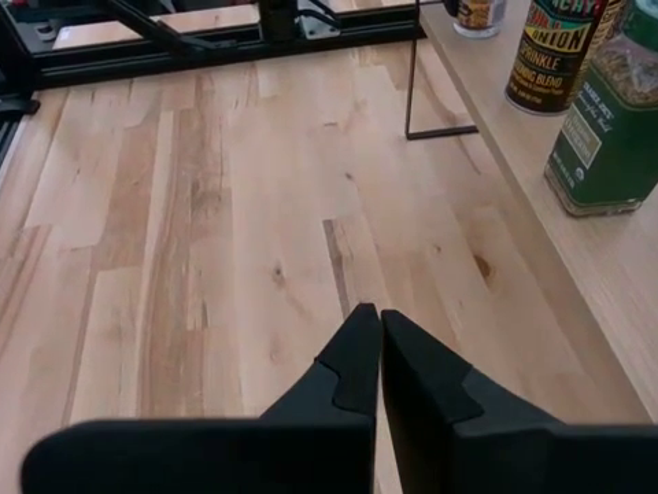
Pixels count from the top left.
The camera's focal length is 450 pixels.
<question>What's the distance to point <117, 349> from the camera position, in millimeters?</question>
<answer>roughly 377 millimeters</answer>
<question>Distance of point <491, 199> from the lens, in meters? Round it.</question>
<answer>roughly 0.46 meters</answer>
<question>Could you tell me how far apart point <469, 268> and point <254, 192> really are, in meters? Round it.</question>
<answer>roughly 0.24 meters</answer>
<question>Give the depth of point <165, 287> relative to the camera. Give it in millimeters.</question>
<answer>roughly 413 millimeters</answer>
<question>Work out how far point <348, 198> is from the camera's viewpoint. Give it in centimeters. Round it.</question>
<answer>roughly 47 centimeters</answer>
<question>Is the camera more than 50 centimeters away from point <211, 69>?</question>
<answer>yes</answer>
